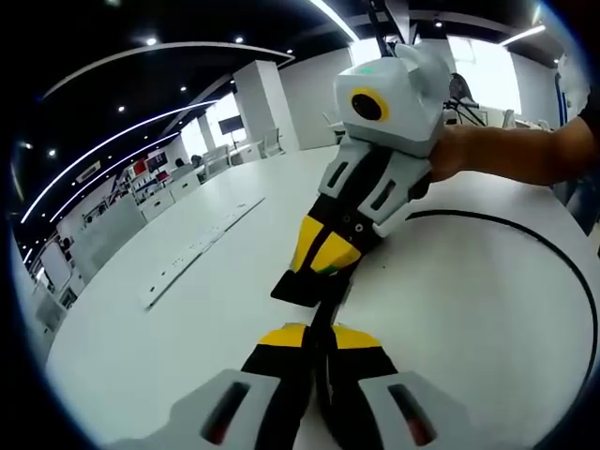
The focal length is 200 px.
What's the depth of the white desk at (169, 328) in this frame? No need to be exact. Say it as you would aloud.
Answer: one hundred fifty-one millimetres
What's the depth of the spot at pixel (236, 339) in this frame? No need to be exact. Say it as you would aloud.
Answer: one hundred thirty-four millimetres
What's the depth of the spot at pixel (438, 232) in this frame? No need to be exact. Say it as you would aloud.
Answer: one hundred seventy-six millimetres
